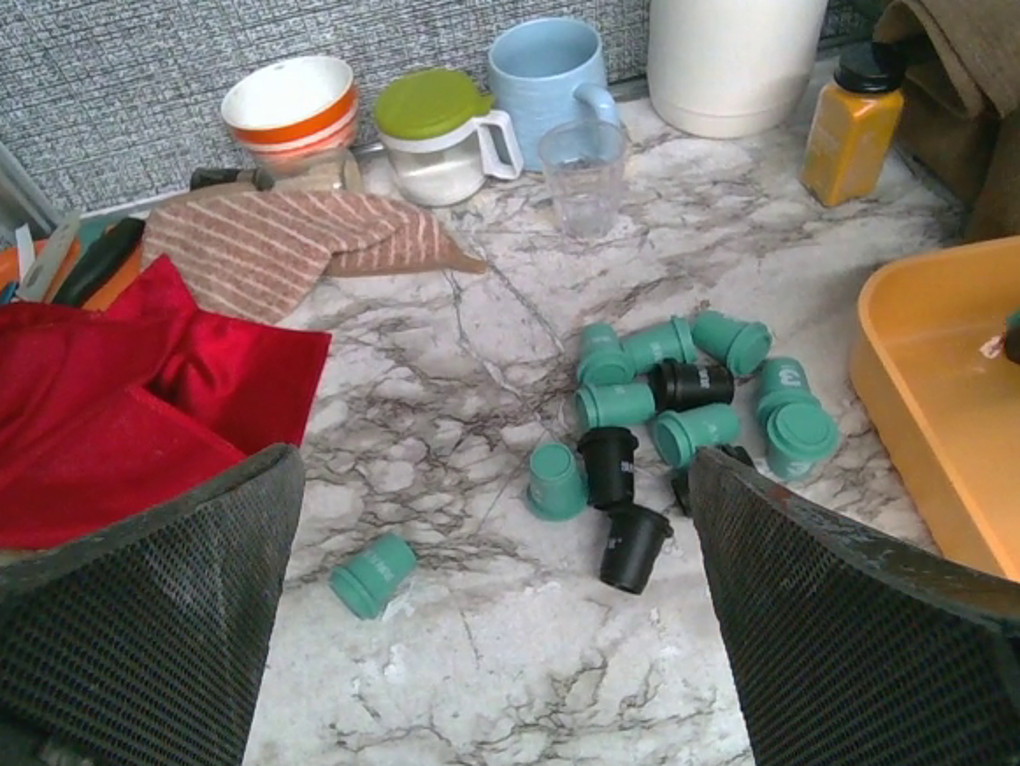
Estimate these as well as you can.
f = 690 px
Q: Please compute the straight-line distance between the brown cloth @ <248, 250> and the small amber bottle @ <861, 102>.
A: 44.4 centimetres.
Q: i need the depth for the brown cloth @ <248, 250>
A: 51.9 centimetres.
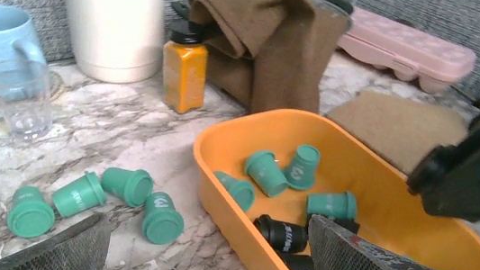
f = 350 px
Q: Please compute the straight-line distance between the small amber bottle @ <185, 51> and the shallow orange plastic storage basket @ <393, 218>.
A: 28.7 centimetres.
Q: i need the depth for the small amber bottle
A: 41.4 centimetres.
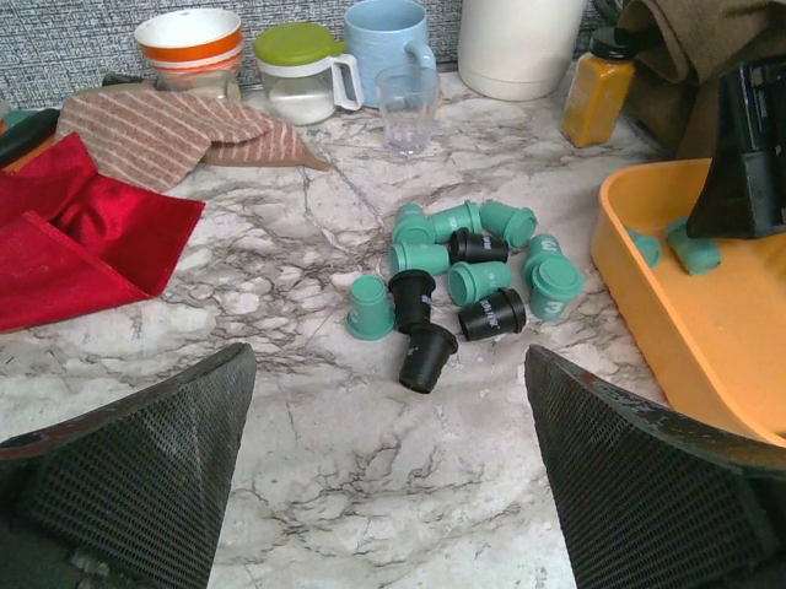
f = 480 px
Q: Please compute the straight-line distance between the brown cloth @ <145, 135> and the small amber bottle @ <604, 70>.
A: 44.1 centimetres.
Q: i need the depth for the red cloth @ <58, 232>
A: 36.0 centimetres.
